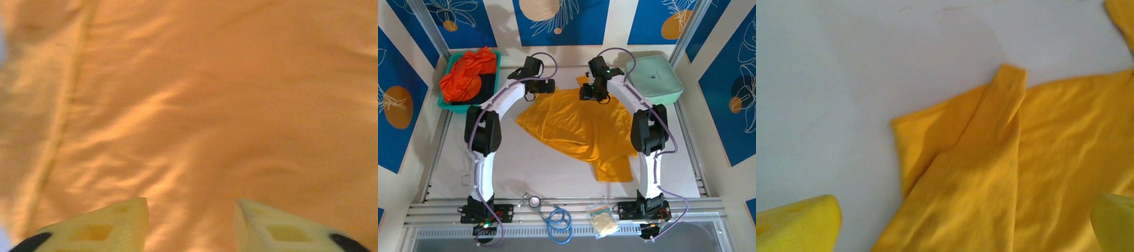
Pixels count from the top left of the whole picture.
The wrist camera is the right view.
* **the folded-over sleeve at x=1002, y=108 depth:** 0.21 meters.
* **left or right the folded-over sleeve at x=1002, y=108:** Right.
